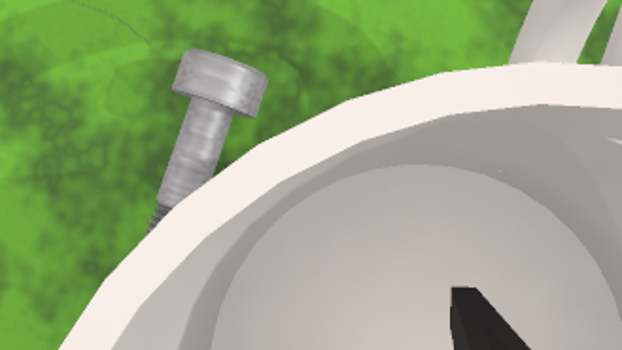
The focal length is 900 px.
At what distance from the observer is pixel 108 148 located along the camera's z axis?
16.4 centimetres

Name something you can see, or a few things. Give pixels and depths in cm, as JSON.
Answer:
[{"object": "mug", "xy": [609, 265], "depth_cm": 15.0}, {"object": "bolt", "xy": [207, 122], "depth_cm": 15.3}]

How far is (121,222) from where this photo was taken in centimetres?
16.4

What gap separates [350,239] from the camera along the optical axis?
159 mm

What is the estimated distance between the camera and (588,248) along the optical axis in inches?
6.13

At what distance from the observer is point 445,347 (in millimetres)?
158

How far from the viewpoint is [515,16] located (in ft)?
0.537
